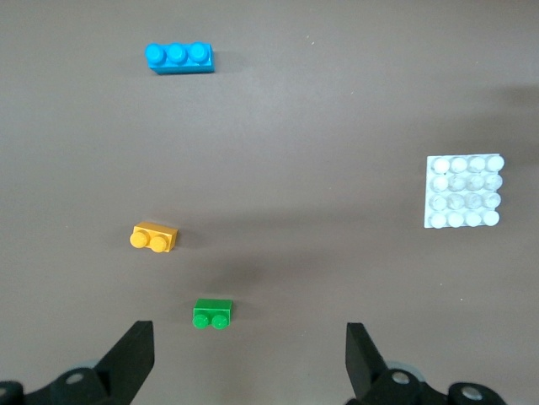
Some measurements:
Considering the location of the green brick @ x=214, y=312, what displacement along the camera's left/right, up/down and forward/back would the yellow block @ x=150, y=235 need to reach it? Answer: 9.9 cm right, 13.3 cm down, 2.8 cm forward.
Does the green brick @ x=214, y=312 have a width below 20 cm? Answer: Yes.
Say whether the yellow block @ x=150, y=235 appears up or down from the blue brick @ x=177, y=58 in the image. Answer: Down.
